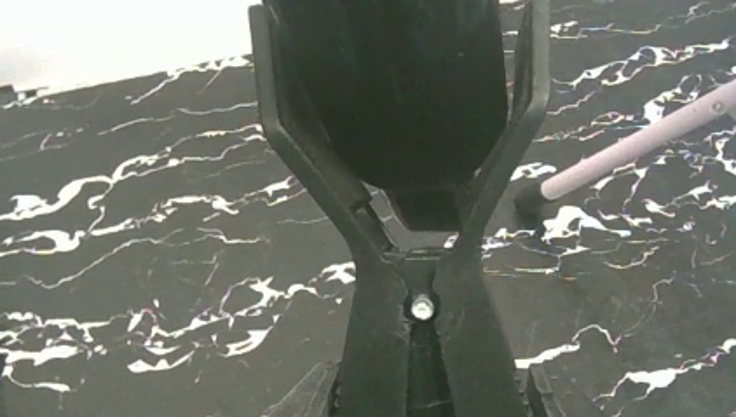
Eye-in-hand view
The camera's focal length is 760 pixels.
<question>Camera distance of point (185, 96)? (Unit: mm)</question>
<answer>In camera coordinates, point (185, 96) has a depth of 605 mm.</answer>
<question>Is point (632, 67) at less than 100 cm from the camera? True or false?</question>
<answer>True</answer>
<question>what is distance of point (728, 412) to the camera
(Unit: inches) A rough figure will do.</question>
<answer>The z-distance from the camera to point (728, 412) is 15 in.</answer>
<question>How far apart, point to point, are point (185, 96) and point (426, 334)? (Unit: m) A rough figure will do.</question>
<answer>The direct distance between point (185, 96) and point (426, 334) works out to 0.52 m.</answer>
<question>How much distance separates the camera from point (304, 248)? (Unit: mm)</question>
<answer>Point (304, 248) is at a depth of 489 mm.</answer>
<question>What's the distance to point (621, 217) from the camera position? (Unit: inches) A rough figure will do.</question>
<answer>Point (621, 217) sits 19 in from the camera.</answer>
